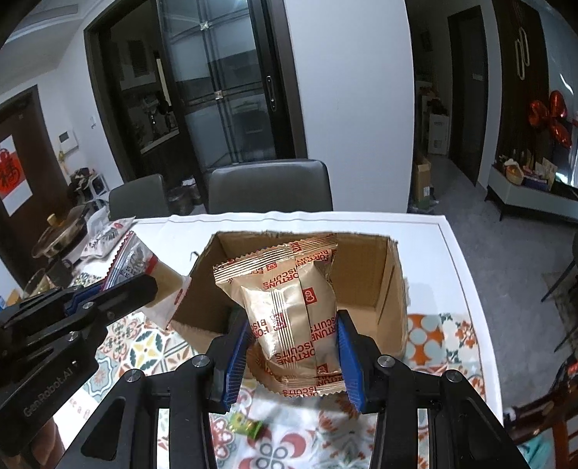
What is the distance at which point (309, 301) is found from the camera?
0.099 m

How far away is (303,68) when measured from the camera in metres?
0.976

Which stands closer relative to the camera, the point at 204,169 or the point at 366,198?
the point at 366,198

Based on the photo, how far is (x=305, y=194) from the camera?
62.7cm

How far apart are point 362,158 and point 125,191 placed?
1178 millimetres

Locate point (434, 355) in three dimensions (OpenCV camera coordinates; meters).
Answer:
(0.210, 0.170, 0.263)

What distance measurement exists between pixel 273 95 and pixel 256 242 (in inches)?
46.41

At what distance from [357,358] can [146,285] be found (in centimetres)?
11.8

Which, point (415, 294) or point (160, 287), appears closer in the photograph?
point (160, 287)

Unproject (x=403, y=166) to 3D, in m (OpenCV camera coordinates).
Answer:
(0.635, -0.387, 1.184)

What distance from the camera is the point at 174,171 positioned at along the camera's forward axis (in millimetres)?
2276

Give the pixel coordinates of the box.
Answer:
(390, 295)

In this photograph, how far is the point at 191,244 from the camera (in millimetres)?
574

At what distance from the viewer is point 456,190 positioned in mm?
1952

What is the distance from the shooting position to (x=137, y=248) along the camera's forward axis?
4.88 inches

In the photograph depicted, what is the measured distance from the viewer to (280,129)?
4.254ft

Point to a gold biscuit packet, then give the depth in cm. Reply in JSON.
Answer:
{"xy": [289, 314], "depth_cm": 9.6}

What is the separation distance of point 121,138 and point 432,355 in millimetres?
2243

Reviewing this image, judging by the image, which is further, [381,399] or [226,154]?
[226,154]
